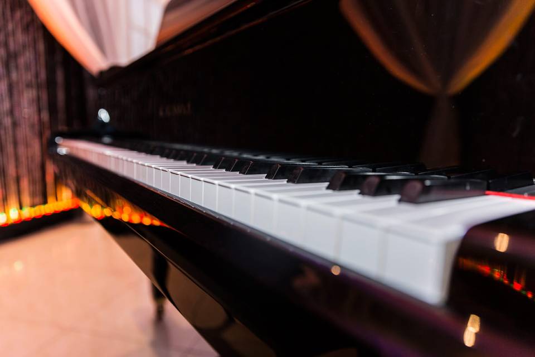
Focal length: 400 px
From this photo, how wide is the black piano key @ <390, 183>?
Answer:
0.011 meters
